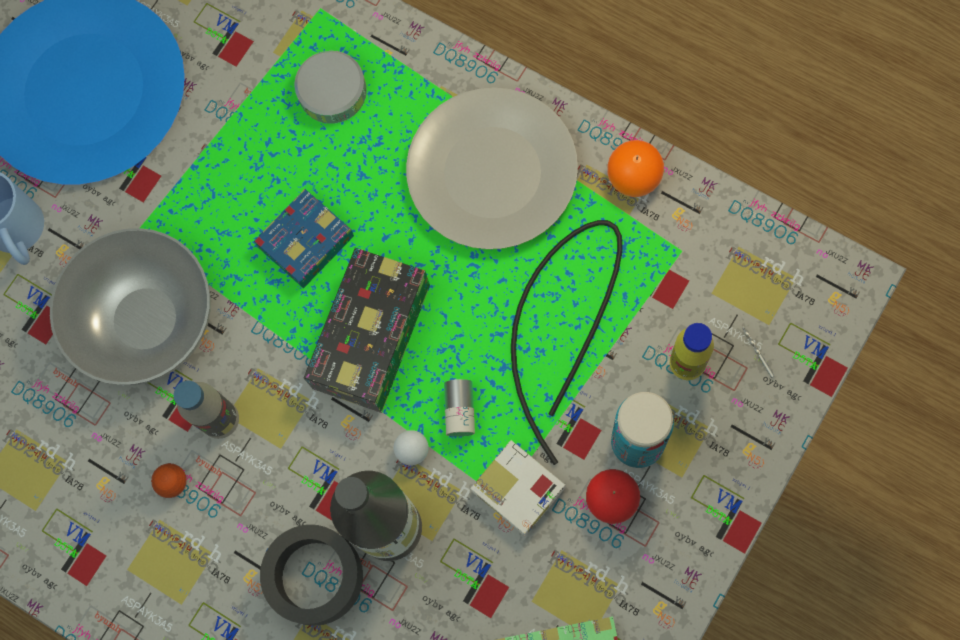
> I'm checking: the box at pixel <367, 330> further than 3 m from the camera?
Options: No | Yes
No
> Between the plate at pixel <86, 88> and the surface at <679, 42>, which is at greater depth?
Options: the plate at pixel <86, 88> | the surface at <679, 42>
the surface at <679, 42>
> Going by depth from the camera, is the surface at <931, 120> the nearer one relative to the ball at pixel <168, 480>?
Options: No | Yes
No
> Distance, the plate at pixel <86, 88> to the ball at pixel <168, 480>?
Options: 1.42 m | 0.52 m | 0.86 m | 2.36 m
0.52 m
